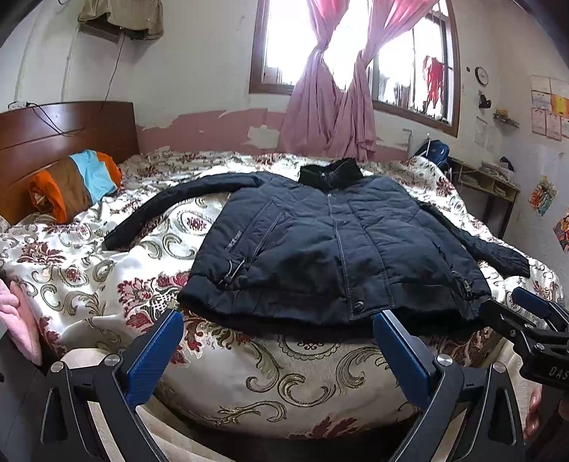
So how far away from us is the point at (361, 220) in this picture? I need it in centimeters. 48.7
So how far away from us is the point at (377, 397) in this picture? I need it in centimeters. 22.6
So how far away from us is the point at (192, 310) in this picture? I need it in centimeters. 25.6
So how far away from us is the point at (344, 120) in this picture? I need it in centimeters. 141.2
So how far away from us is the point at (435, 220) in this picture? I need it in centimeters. 47.9
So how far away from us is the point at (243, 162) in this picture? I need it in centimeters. 122.9
